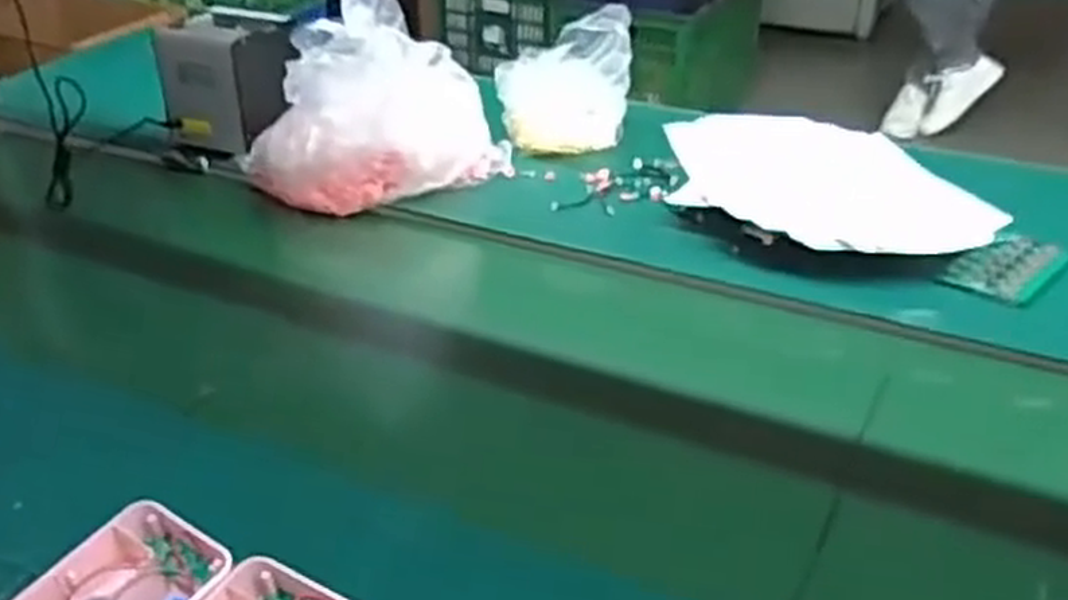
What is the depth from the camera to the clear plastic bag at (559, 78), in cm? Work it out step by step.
Edge pixels: (600, 7), (600, 152)
Actual size across the line of sight ~ 17.4 cm
Apparent size = 152 - 7 = 145 px
Focal length ~ 1050 px
Depth = focal length * actual size / apparent size = 1050 * 17.4 / 145 = 126.0 cm
